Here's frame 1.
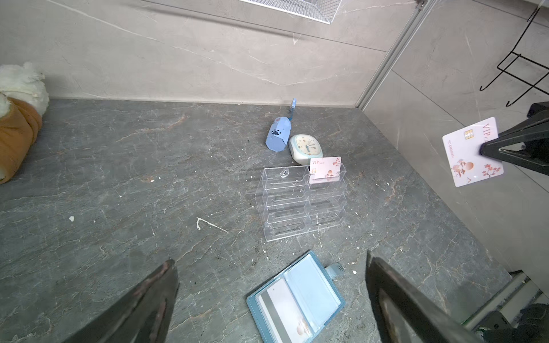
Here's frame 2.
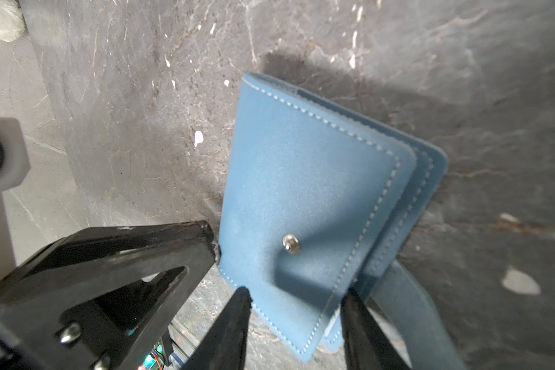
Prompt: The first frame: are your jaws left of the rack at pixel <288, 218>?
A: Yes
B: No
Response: A

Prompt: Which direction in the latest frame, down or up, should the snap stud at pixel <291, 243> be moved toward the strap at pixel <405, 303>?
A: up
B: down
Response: B

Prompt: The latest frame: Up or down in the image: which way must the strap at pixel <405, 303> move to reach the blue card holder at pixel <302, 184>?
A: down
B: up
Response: B

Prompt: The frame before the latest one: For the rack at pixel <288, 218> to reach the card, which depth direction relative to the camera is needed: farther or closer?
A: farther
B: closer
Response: B

